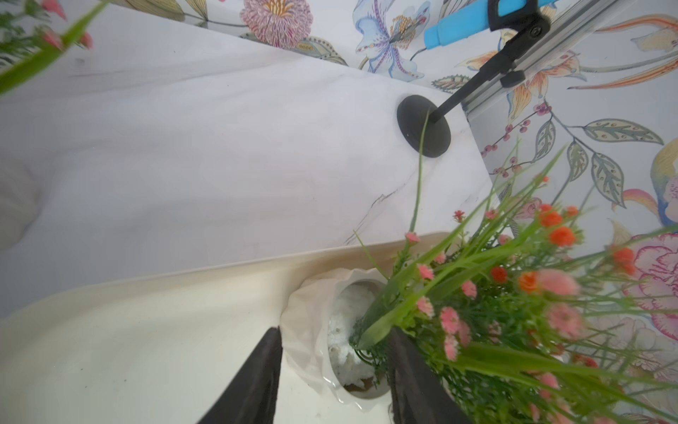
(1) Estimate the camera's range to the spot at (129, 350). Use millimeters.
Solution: 168
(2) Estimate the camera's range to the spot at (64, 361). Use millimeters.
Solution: 153
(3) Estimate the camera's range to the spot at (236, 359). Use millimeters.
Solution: 193
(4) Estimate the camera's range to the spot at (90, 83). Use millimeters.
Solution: 212
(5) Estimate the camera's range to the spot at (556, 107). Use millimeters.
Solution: 441
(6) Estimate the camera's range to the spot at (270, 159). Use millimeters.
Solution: 269
